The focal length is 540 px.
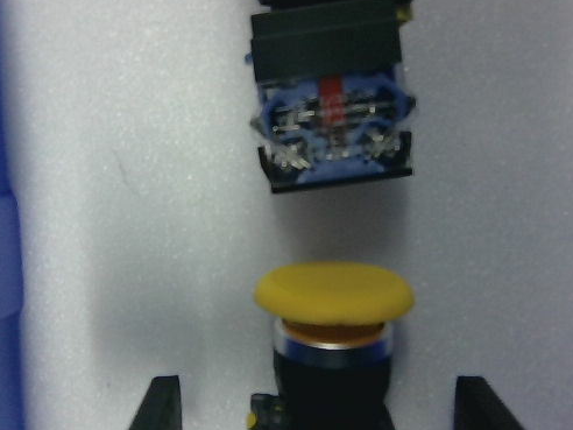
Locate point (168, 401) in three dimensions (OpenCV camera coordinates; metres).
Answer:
(-0.029, 0.046, 0.136)

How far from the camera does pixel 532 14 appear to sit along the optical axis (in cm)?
14.4

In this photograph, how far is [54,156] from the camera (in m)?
0.150

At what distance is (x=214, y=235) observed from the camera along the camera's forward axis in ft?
0.503

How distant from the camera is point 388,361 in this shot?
0.132 meters

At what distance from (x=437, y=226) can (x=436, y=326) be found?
0.029 metres

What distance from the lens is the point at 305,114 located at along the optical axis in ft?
0.388

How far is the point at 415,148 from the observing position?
150 millimetres

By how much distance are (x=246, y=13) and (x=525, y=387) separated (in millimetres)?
132

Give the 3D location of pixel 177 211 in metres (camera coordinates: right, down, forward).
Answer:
(-0.031, -0.001, 0.153)

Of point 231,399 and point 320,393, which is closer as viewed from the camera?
point 320,393

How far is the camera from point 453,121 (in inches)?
5.84

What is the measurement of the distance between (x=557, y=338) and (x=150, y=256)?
0.118 metres

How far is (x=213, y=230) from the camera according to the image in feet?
0.503

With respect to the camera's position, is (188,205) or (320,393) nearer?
(320,393)

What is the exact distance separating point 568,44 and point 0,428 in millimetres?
185

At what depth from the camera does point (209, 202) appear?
0.152m

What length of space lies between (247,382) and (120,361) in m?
0.037

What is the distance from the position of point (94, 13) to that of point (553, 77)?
12.6cm

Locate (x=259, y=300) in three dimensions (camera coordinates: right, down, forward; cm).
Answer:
(-0.7, 2.2, 14.3)
